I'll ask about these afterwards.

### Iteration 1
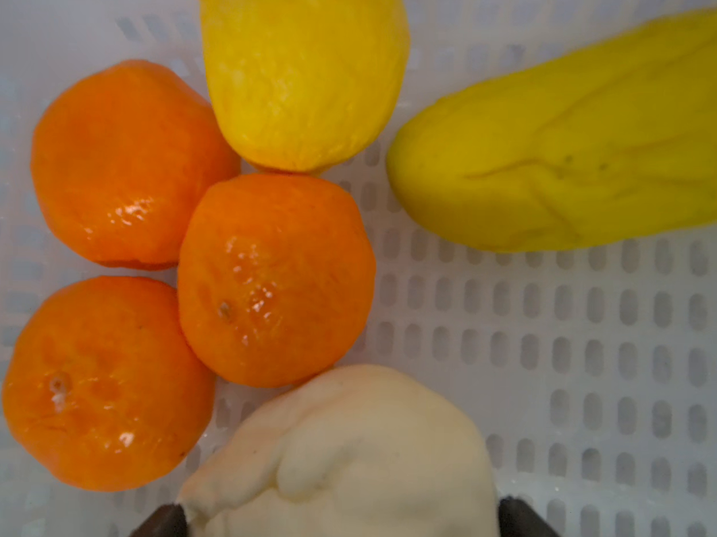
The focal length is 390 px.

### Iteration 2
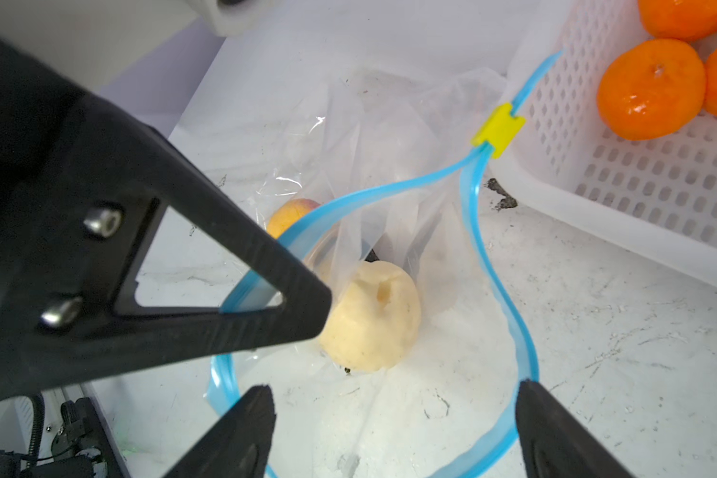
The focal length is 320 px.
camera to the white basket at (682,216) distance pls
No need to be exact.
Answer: approx. 216 millimetres

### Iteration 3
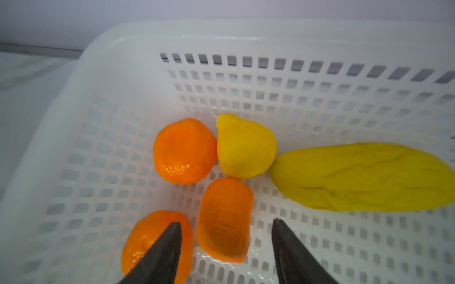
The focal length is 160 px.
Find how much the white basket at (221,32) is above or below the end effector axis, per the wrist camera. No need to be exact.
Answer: up by 97 millimetres
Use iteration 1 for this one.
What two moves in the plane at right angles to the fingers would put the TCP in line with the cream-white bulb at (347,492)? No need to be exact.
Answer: right by 3 millimetres, then up by 23 millimetres
